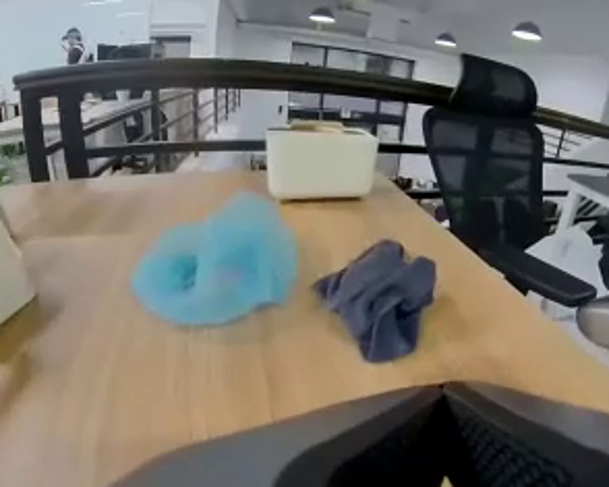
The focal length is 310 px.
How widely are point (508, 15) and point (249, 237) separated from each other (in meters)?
6.35

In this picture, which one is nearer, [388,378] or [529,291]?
[388,378]

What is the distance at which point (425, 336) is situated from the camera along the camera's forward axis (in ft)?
0.98

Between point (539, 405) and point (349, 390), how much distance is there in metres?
0.20

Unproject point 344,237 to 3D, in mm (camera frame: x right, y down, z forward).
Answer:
(62, -10, 493)

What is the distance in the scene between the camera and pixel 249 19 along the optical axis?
540.3cm

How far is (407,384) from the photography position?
25.1 cm

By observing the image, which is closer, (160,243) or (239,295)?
(239,295)

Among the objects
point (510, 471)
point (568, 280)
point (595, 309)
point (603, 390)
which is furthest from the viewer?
point (568, 280)

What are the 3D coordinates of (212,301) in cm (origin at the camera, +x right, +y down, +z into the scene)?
(-9.2, 5.6, 32.5)

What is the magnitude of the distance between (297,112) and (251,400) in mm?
6249

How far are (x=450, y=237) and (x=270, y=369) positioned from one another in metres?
0.36

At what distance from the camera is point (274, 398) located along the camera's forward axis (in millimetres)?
254

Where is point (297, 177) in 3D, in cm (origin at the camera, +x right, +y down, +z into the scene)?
(-1.6, -11.9, 57.5)

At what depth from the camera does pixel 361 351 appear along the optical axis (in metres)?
0.27

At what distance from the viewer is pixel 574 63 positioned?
355.3 centimetres

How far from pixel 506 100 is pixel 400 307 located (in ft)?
2.77

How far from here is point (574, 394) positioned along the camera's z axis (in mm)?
199

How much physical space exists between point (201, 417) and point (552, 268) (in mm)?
540

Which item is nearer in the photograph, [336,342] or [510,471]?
[510,471]

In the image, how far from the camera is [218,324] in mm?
333

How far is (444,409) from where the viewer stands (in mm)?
91

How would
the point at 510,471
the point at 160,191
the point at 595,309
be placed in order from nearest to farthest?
1. the point at 510,471
2. the point at 595,309
3. the point at 160,191
